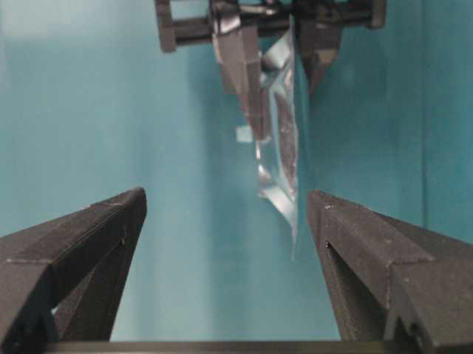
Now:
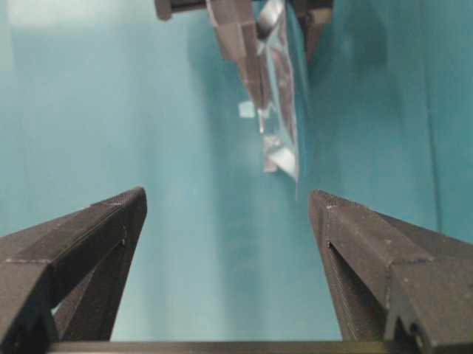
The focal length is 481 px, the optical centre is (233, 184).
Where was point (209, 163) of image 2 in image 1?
[204, 186]
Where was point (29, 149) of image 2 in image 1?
[21, 164]
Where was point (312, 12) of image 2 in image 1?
[318, 52]
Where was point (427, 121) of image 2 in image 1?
[421, 153]
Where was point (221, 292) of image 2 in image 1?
[209, 312]
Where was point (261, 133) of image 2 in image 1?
[258, 158]
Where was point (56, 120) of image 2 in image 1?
[50, 136]
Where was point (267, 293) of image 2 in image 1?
[255, 314]
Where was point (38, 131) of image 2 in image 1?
[30, 146]
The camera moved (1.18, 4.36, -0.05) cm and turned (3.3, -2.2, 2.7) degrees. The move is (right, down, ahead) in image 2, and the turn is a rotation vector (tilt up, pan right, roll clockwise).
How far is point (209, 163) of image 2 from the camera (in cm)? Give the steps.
Match in image 1: (204, 186)
Lens distortion: small
Corrected for the turn = (204, 186) rotated by (-3.3, 2.2, -2.7) degrees = (223, 215)
Shift in y = 215 − 163 = 52 px
Pixels from centre = 215 − 184 = 31 px
Depth = (focal length × move down − pixels from centre × move ahead) ÷ shift = (481 × 4.36 − 31 × (-0.05)) ÷ 52 = (2097.16 − (-1.55)) ÷ 52 = 2098.71 ÷ 52 = 40.4 cm
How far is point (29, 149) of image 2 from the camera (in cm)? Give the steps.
Match in image 1: (21, 164)
Lens distortion: small
Corrected for the turn = (21, 164) rotated by (-3.3, 2.2, -2.7) degrees = (43, 201)
Shift in y = 201 − 149 = 52 px
Pixels from centre = 201 − 184 = 17 px
Depth = (focal length × move down − pixels from centre × move ahead) ÷ shift = (481 × 4.36 − 17 × (-0.05)) ÷ 52 = (2097.16 − (-0.85)) ÷ 52 = 2098.01 ÷ 52 = 40.3 cm
